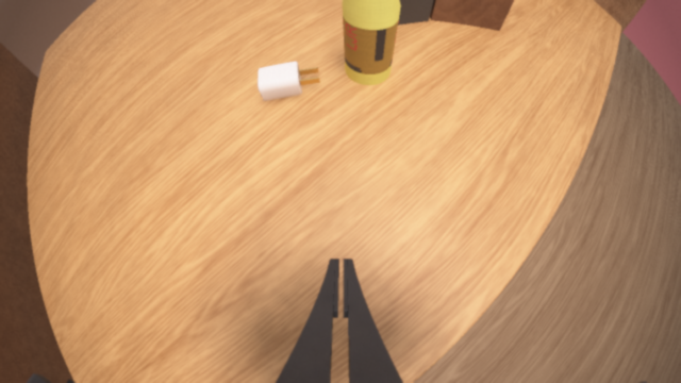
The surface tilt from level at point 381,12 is 68°.
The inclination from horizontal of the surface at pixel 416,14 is 90°.
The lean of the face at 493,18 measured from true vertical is 0°.
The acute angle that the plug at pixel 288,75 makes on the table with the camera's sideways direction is 8°.
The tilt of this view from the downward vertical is 18°.
